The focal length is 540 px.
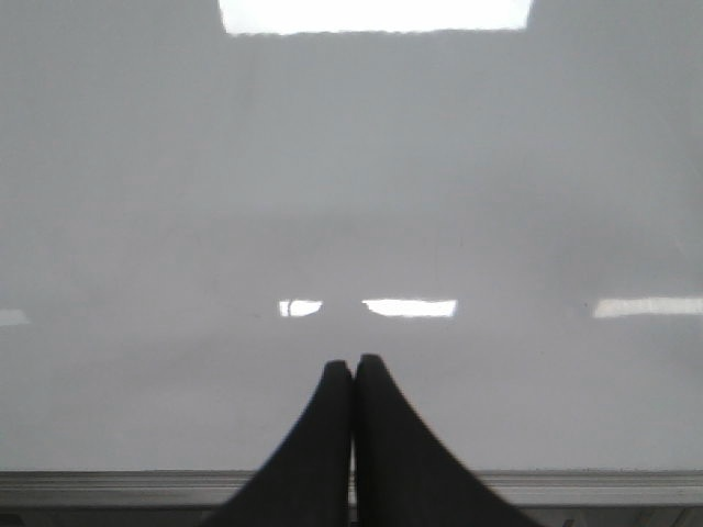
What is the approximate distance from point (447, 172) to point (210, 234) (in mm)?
138

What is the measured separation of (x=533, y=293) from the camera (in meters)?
0.31

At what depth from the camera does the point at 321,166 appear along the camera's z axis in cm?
30.4

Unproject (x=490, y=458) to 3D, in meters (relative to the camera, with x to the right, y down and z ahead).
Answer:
(0.076, 0.117, 0.308)

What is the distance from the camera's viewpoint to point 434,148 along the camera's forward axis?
12.04 inches

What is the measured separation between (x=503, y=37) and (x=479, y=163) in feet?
0.23

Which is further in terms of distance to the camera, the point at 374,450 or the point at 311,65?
the point at 311,65

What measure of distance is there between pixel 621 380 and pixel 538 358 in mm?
49

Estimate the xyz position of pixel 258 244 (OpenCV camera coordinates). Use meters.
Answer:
(-0.055, -0.004, 0.303)

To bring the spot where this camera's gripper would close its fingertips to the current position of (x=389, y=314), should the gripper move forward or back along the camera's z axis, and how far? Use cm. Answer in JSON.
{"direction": "forward", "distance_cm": 18.8}

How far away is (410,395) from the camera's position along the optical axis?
0.31 meters

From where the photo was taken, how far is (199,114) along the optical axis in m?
0.30

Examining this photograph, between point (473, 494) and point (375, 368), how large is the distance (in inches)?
1.67

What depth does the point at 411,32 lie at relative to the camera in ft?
1.00

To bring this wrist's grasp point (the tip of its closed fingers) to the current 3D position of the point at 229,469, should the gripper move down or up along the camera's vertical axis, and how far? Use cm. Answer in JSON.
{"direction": "down", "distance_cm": 9.0}

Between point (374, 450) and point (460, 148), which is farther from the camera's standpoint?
point (460, 148)

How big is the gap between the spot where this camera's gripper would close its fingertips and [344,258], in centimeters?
19.0

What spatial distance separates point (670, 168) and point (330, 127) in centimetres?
19.6

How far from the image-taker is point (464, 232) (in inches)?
12.08

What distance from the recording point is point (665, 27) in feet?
1.01

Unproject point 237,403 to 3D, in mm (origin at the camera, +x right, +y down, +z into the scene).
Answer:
(-66, 85, 303)

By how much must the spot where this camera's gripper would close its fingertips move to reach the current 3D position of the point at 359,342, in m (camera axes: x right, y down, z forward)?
(0.001, 0.019, 0.188)

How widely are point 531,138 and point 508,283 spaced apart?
0.08 meters

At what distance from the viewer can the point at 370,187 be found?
0.30 m

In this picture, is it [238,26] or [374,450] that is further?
[238,26]
